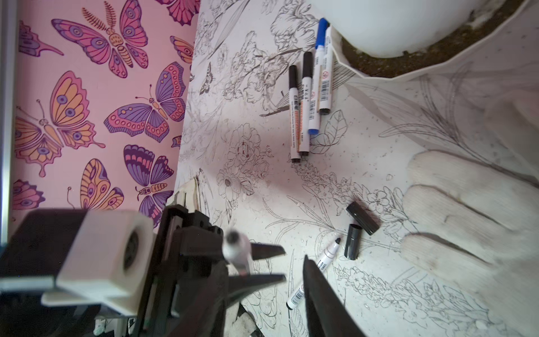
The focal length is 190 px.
alignment offset from the gripper axis to the blue cap at [321, 41] - Right 7.8 cm, up 11.0 cm
gripper approach offset of the white glove - 5.7 cm
fingertip-to-white glove lateral offset - Right 16.2 cm
lateral move to align with the black pen cap at [354, 209] - Right 10.1 cm
tool tip to the blue cap at [321, 41] along axis - 23.0 cm
